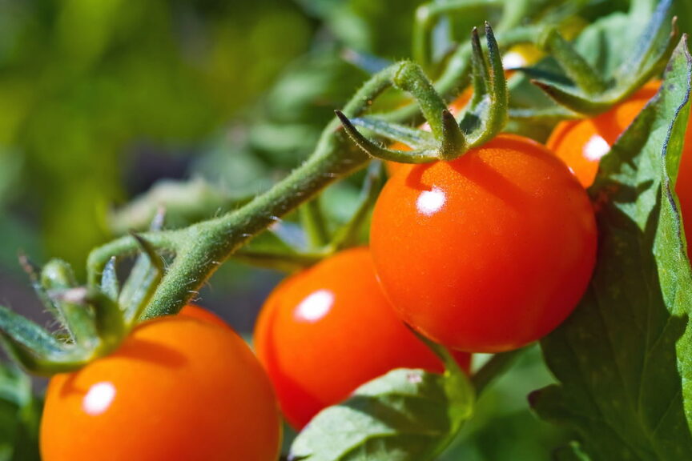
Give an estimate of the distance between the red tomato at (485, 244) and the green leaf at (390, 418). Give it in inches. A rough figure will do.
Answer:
1 inch
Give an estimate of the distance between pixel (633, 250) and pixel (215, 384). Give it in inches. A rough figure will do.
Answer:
2 inches
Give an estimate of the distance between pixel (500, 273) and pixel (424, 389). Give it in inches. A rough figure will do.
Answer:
1 inch
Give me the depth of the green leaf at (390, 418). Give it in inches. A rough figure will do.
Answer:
7 inches
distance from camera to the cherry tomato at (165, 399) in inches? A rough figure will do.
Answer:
6 inches
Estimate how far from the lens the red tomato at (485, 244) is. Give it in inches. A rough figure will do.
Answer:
6 inches
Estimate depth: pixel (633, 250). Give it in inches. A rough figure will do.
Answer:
6 inches
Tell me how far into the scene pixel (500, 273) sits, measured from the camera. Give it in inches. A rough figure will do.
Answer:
6 inches
